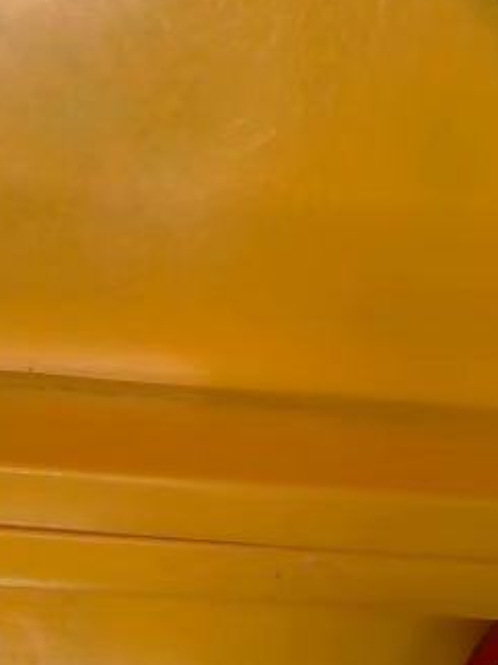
Query: How far away from the viewer does the spot at pixel (225, 651) sit (inches)? Tell me briefly.
Result: It's 10.2 in away.
Query: Looking at this photo, what's the depth of the spot at pixel (161, 132) (inches)? Tell me briefly.
Result: The camera is 9.2 in from the spot at pixel (161, 132).
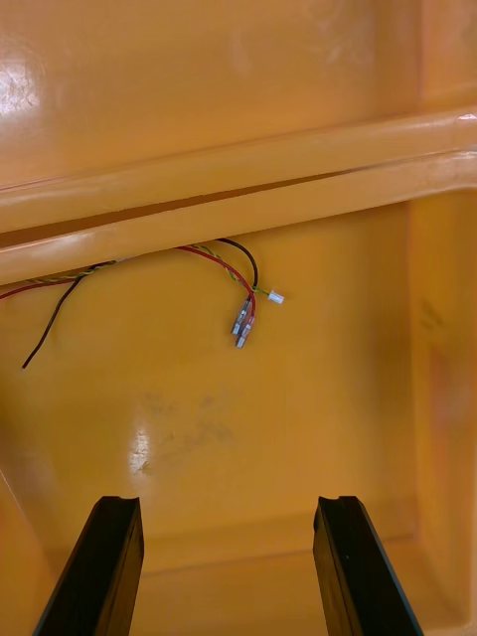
Query: How far away from the viewer does the spot at pixel (351, 152) sit (inches)? Tell me briefly.
Result: It's 5.9 in away.
Query: Looking at this photo, what's the depth of the spot at pixel (463, 335) (inches)? Tell me briefly.
Result: The camera is 7.9 in from the spot at pixel (463, 335).
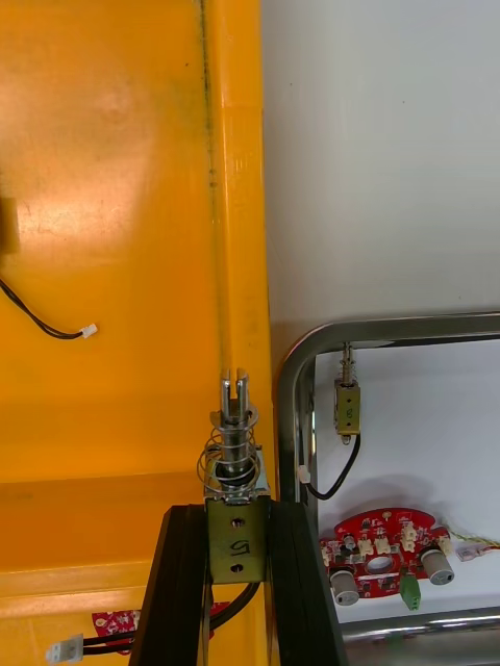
Query: How far away from the viewer does the spot at pixel (93, 517) sit (inches)? Tell me briefly.
Result: It's 8.9 in away.
Query: Looking at this photo, what's the depth of the spot at pixel (436, 434) (inches)? Tell me briefly.
Result: The camera is 10.3 in from the spot at pixel (436, 434).
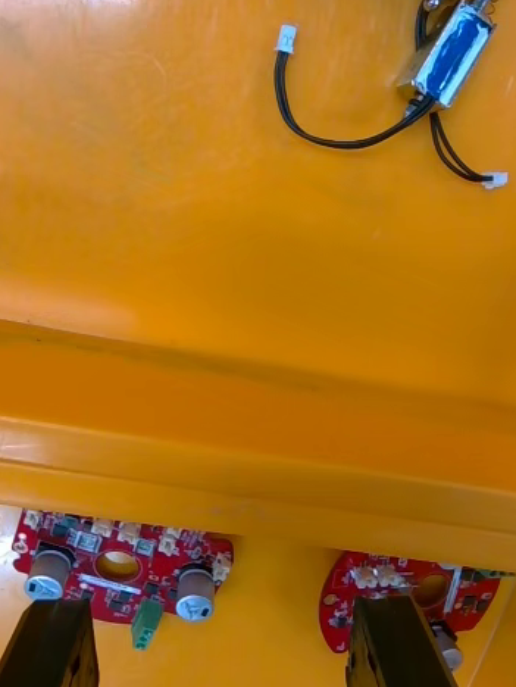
Query: How far away from the viewer does the spot at pixel (318, 674) sit (inches)? Tell me briefly.
Result: It's 11.4 in away.
Query: Looking at this photo, what's the depth of the spot at pixel (475, 347) (inches)? Tell me briefly.
Result: The camera is 9.4 in from the spot at pixel (475, 347).
